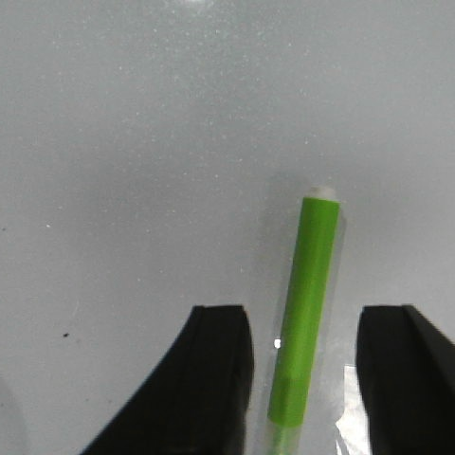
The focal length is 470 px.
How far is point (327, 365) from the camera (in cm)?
20.3
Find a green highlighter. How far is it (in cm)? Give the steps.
Location: (319, 212)
Edge pixels: (284, 318), (318, 324)
Span in the image = √((318 - 284)² + (324 - 318)²) = 35 px
Real span ≈ 1.5 cm
Distance from the camera = focal length · real span / span in the image = 470 · 1.5 / 35 = 20.1 cm
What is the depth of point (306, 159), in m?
0.205
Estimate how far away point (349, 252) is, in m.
0.204
